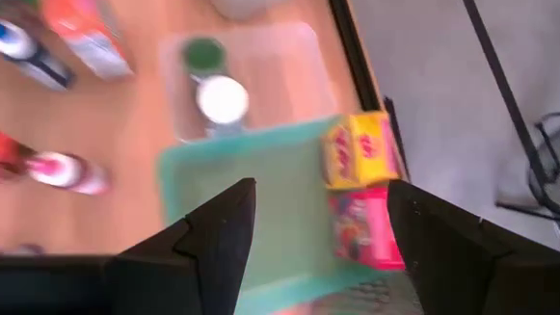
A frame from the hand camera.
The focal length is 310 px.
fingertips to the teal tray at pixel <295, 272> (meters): 0.313
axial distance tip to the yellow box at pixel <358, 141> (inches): 7.6
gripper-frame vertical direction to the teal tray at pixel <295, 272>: down
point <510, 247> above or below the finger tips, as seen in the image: below
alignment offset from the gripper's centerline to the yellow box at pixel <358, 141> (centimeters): 5.0 to the right / 5.4 down
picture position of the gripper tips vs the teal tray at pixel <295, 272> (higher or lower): higher
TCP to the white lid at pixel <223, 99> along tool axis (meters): 0.202
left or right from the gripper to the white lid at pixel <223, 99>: left
